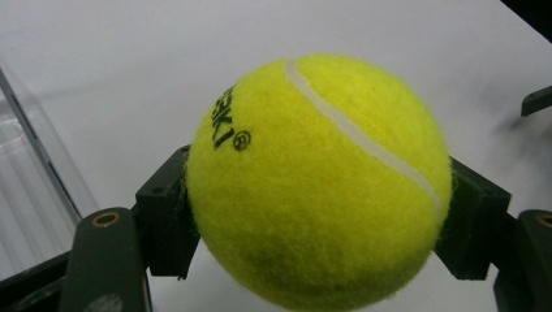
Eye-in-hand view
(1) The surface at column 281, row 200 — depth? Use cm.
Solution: 4.2 centimeters.
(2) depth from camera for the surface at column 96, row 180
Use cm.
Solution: 19.2 centimeters.
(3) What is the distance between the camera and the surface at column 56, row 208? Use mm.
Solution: 178 millimeters.
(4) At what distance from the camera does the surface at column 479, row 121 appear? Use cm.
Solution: 30.9 centimeters.
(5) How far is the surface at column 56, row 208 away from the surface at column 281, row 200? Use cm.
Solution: 19.8 centimeters.
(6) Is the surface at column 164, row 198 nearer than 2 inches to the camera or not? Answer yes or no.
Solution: No.
